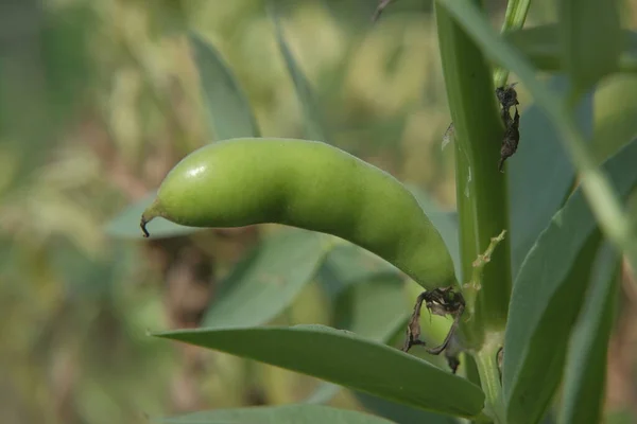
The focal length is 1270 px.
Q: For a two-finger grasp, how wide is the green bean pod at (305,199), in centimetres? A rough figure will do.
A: 2 centimeters
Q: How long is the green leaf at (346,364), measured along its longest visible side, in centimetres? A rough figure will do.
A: 7 centimeters
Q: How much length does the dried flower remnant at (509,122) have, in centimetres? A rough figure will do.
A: 2 centimeters
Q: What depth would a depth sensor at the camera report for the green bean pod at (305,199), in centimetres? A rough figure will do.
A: 27 centimeters
